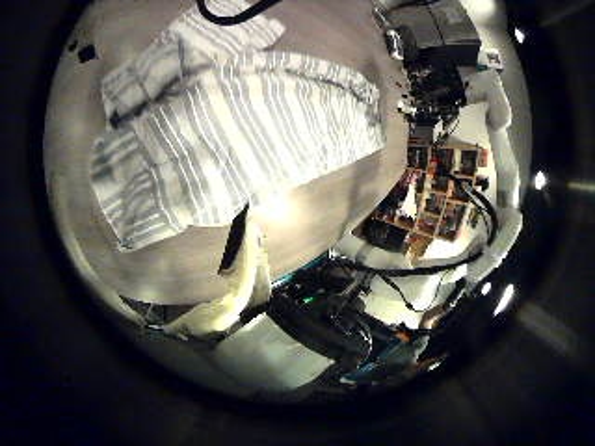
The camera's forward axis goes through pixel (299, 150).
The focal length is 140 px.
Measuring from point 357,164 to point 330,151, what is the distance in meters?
0.154

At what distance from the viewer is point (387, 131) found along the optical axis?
1.762ft

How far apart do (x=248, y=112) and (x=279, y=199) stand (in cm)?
17.2

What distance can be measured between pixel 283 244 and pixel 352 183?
0.259 meters

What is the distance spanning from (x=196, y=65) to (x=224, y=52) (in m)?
0.054

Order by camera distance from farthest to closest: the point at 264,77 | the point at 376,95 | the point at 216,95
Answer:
the point at 376,95
the point at 264,77
the point at 216,95

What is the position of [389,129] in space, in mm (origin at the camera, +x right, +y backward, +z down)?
(393, -548, -93)

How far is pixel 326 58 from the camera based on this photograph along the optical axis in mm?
304

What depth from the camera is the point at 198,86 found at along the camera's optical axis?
152 mm

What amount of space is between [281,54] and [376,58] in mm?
496

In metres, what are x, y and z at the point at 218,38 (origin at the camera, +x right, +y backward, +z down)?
(-0.130, -0.164, -0.180)

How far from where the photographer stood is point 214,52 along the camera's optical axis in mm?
163

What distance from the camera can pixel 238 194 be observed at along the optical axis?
192mm

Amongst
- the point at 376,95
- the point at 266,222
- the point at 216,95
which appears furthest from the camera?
the point at 376,95

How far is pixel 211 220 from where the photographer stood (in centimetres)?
16.4

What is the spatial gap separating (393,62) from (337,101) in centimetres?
61.1

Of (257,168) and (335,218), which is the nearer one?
(257,168)

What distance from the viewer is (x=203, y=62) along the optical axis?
0.488 ft

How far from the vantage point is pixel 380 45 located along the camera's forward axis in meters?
0.492

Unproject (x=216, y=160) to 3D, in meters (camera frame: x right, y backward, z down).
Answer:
(-0.117, -0.180, 0.015)

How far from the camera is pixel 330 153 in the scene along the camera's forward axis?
12.33 inches

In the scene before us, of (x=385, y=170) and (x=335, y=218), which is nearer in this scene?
(x=335, y=218)
